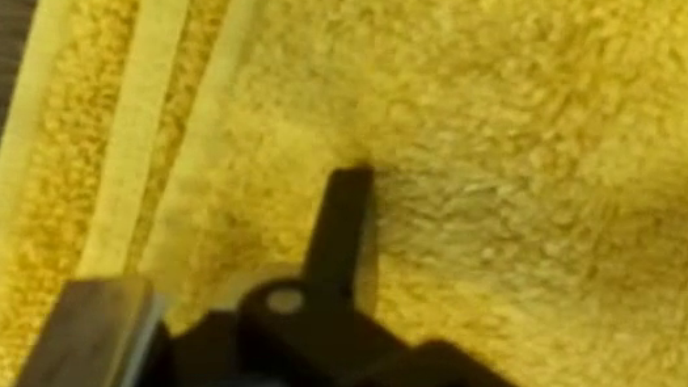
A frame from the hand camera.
For this image, determine the depth of the cloth at (560, 13). Tell me briefly.
The depth is 15.0cm.

In three-dimensional space, how far apart are point (552, 353) and the cloth at (560, 13)? Tell me briefly.
Roughly 6.1cm in a straight line.

Work out how far point (408, 383) is from the camera's viewpoint. Tell me briefly.
Maybe 9.6cm.

What's the distance from my viewpoint to point (607, 138)? Tell me briefly.
Depth: 15.6cm.

